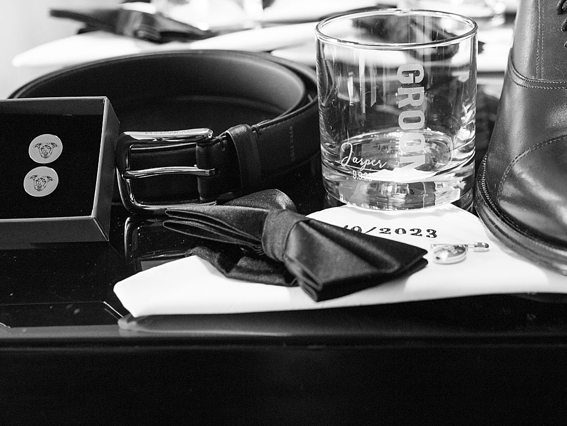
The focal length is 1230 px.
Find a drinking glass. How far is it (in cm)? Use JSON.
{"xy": [398, 106], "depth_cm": 59.9}
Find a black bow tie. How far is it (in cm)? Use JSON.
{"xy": [292, 247], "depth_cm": 52.6}
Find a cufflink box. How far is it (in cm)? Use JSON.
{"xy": [39, 172], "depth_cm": 57.8}
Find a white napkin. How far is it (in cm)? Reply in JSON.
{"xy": [419, 286], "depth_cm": 52.5}
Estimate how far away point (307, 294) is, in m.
0.521
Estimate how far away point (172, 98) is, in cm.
74.6
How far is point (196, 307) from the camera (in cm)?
52.1
